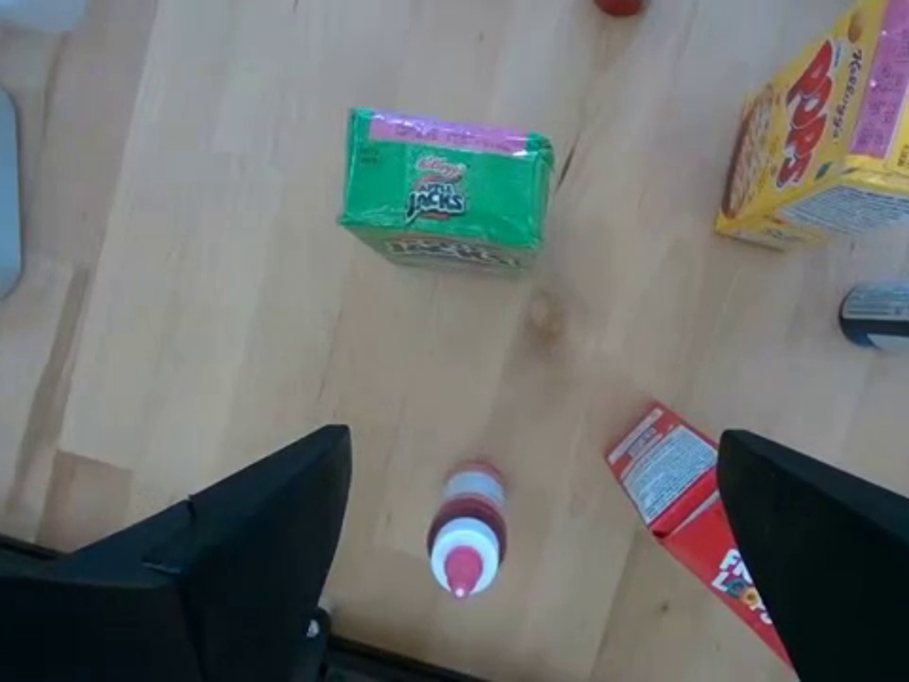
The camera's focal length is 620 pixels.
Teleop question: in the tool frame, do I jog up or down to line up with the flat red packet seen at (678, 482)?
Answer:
Down.
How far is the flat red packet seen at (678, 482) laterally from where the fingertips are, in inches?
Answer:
2.5 in right.
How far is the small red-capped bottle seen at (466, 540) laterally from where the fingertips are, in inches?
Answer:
0.6 in left.
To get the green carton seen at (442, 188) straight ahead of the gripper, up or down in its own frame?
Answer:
Up.
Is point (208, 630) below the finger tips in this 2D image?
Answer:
Yes.
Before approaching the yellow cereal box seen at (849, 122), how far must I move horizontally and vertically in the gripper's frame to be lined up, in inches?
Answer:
4.6 in right; 2.2 in up.
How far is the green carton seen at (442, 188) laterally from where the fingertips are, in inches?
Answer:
0.9 in left.
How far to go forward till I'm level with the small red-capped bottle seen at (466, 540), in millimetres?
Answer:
Roughly 106 mm.
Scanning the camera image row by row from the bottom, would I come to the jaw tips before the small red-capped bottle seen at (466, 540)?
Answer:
No.
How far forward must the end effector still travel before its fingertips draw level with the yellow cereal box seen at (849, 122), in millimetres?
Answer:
Roughly 126 mm.
